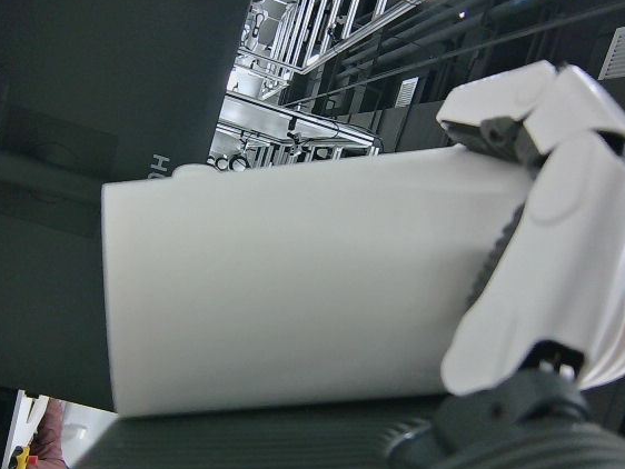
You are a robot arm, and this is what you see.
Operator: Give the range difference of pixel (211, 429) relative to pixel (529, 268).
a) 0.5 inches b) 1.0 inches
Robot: b
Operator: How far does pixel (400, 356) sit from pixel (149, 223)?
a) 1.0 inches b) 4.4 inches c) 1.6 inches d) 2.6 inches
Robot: d
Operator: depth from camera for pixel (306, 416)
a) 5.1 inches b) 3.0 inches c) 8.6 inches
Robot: a
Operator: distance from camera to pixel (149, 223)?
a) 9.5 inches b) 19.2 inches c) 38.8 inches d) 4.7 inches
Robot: d
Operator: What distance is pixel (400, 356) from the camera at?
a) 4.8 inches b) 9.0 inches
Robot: a
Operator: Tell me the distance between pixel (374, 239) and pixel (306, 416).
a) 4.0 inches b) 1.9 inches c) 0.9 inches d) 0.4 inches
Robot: b
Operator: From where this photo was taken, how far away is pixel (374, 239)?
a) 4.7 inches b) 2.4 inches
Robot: a
